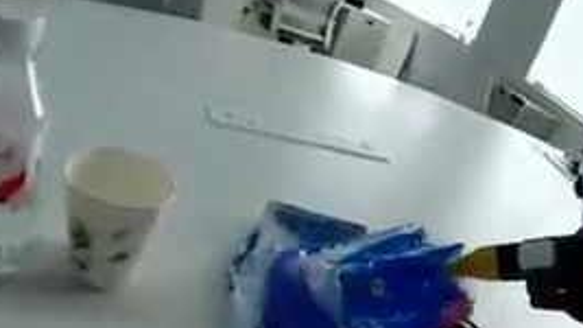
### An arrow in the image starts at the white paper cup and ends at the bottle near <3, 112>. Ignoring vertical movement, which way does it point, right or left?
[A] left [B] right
A

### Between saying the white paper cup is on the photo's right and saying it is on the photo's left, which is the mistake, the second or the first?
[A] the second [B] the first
B

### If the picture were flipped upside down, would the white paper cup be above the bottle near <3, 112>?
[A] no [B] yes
B

